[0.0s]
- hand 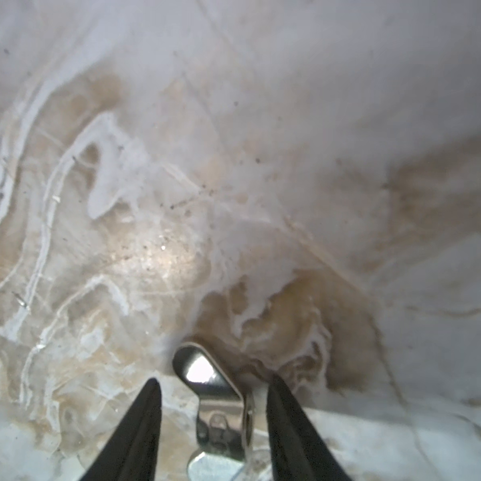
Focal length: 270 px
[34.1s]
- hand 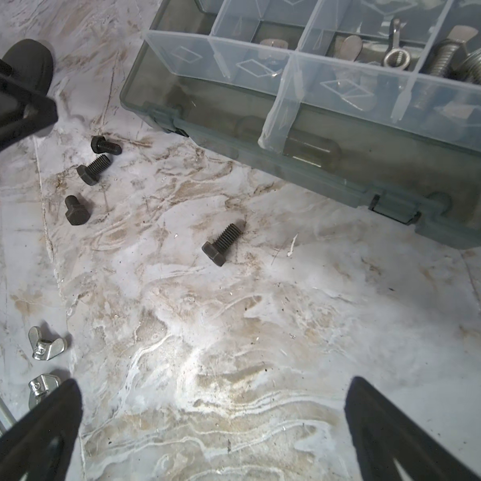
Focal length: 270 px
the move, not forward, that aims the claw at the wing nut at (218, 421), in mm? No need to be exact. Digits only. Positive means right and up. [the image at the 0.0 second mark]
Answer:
1, -4
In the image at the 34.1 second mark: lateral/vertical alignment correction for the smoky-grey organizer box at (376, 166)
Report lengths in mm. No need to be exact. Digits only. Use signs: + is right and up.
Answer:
122, 43
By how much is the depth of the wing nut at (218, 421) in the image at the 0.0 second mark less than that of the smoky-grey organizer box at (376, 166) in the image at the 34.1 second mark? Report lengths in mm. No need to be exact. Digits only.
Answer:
113
